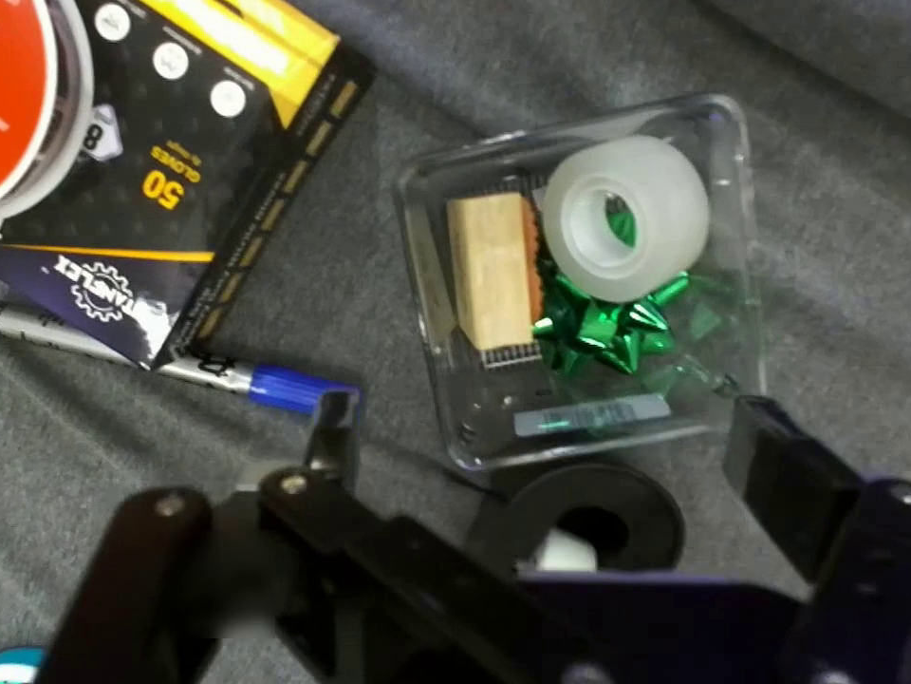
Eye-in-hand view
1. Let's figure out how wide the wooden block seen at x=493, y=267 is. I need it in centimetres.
3.0 centimetres
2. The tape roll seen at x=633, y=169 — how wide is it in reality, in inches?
2.0 inches
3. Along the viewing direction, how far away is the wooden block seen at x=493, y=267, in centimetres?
24.5 centimetres
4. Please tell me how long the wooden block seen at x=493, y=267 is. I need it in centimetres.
5.3 centimetres
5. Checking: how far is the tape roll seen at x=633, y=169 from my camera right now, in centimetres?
21.7 centimetres
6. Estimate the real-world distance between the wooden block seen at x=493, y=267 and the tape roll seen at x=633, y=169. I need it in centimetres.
5.6 centimetres
